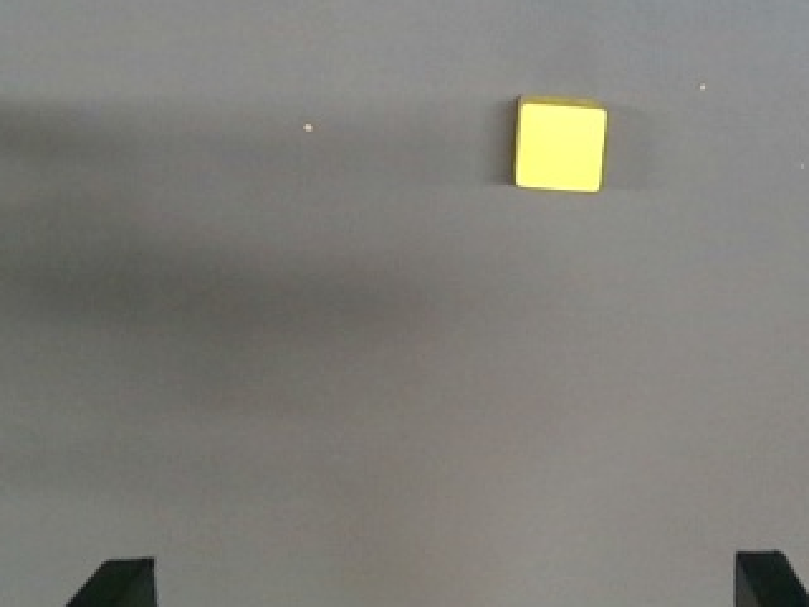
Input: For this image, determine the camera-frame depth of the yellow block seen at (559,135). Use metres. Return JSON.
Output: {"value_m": 0.572}
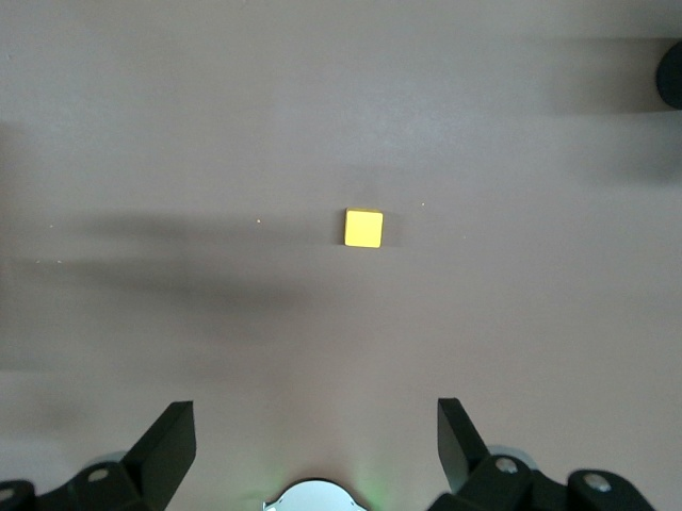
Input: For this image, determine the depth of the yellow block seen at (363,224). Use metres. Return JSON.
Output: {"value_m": 0.578}
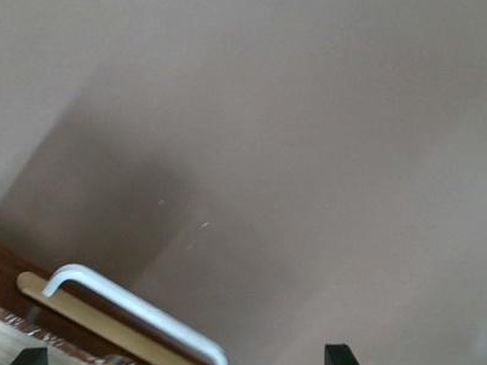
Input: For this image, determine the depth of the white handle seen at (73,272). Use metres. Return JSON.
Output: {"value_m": 0.353}
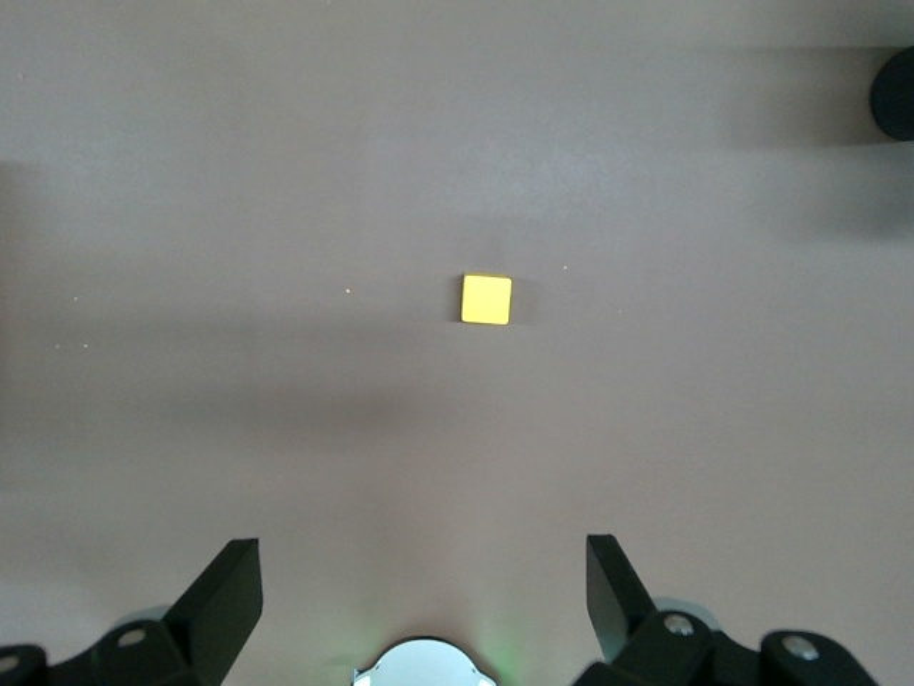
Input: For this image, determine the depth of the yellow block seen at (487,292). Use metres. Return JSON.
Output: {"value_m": 0.588}
